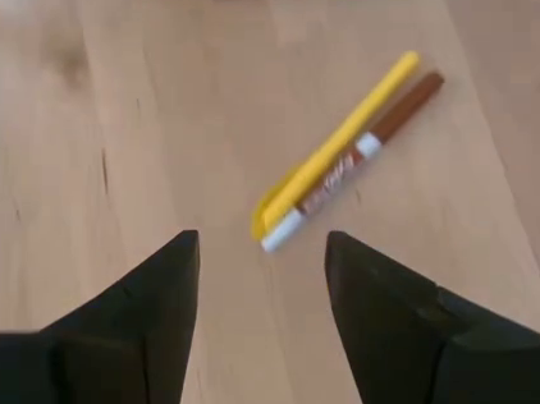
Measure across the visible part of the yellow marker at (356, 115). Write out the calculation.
True span ≈ 13.7 cm
Opposite edges: (252, 230), (414, 52)
Span in the image = sqrt((414 - 252)^2 + (230 - 52)^2) = 241 px
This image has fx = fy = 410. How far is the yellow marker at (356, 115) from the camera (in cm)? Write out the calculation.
Depth = focal length * true span / span in the image = 410 * 13.7 / 241 = 23.3 cm
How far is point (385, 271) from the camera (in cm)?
8.1
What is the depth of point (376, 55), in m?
0.242
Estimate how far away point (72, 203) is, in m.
0.308
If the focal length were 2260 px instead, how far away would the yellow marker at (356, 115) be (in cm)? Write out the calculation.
Depth = focal length * true span / span in the image = 2260 * 13.7 / 241 = 128.5 cm
